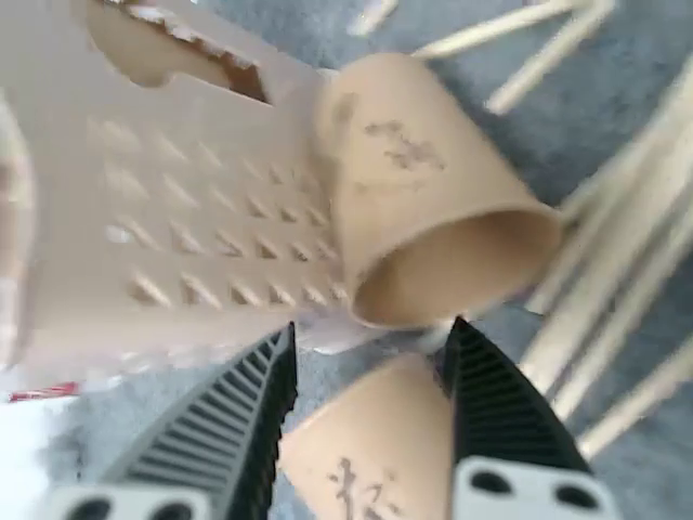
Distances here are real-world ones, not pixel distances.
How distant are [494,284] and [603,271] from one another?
0.122 ft

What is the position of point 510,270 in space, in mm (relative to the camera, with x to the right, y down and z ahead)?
(66, 6, 185)

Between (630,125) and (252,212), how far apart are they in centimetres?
13.0

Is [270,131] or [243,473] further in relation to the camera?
[270,131]

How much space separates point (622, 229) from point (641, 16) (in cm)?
7.4

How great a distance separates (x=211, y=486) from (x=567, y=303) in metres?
0.141

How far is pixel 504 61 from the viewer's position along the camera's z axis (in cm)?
19.7

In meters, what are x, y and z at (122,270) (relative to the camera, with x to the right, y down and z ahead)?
(-0.053, 0.004, 0.124)

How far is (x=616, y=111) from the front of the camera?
16.9cm

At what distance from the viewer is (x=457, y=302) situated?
0.636 feet

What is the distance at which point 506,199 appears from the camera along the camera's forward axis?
0.141m

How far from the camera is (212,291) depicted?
14.2 centimetres

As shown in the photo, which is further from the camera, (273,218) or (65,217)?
(273,218)

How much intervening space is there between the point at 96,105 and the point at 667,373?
7.38 inches

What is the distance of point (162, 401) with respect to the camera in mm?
350

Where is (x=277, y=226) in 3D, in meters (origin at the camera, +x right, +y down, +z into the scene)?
(-0.020, -0.010, 0.174)

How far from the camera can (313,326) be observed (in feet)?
0.614

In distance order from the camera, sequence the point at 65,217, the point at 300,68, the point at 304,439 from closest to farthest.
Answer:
the point at 65,217
the point at 304,439
the point at 300,68

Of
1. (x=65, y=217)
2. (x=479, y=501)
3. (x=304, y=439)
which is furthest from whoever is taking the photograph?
(x=304, y=439)

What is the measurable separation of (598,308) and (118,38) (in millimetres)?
179

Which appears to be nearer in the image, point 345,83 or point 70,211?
point 70,211

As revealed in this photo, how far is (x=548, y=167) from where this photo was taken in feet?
0.592

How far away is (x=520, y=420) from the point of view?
9.0cm
